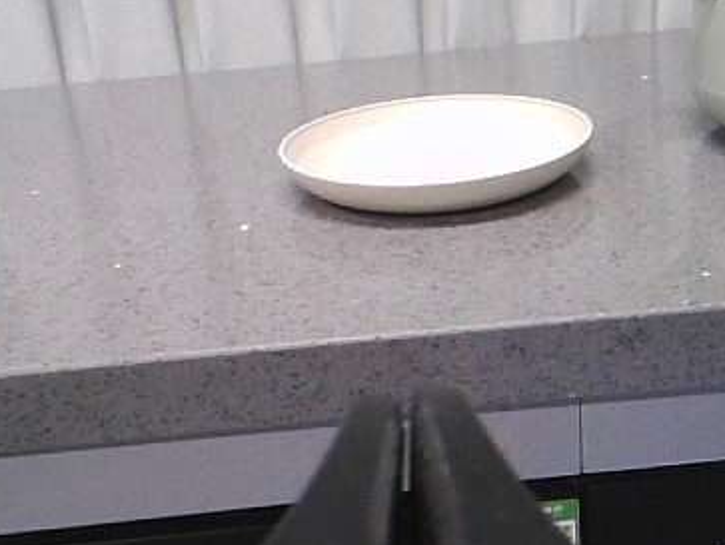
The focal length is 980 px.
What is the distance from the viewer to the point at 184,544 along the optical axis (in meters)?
0.485

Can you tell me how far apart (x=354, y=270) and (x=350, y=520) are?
1.366 ft

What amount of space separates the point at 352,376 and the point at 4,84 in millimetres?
744

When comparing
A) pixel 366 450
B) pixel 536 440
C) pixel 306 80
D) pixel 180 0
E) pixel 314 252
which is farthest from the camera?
pixel 180 0

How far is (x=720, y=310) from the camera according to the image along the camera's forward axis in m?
0.428

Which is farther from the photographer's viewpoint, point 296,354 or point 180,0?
point 180,0

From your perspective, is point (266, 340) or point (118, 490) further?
point (118, 490)

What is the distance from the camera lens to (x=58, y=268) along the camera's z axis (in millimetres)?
552

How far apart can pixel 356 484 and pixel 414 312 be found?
1.172ft

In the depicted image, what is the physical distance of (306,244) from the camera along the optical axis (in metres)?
0.545

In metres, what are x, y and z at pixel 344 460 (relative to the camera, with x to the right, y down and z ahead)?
(-0.002, 0.019, 0.101)

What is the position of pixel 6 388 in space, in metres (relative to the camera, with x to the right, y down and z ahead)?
(-0.153, 0.050, 0.444)

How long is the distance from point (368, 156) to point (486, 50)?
0.402 meters

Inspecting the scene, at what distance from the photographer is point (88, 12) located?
100.9cm

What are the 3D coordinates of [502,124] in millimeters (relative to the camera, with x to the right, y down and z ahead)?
(95, -100, 668)

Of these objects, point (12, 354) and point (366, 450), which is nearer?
point (366, 450)

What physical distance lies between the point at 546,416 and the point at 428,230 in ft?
0.431

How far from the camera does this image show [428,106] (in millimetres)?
700

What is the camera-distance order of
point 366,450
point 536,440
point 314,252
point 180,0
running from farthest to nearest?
point 180,0 → point 314,252 → point 536,440 → point 366,450

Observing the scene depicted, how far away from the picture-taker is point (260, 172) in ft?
2.215

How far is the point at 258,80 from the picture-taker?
38.07 inches

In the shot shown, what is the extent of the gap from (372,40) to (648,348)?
65.9 centimetres

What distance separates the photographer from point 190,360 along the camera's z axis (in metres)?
0.438
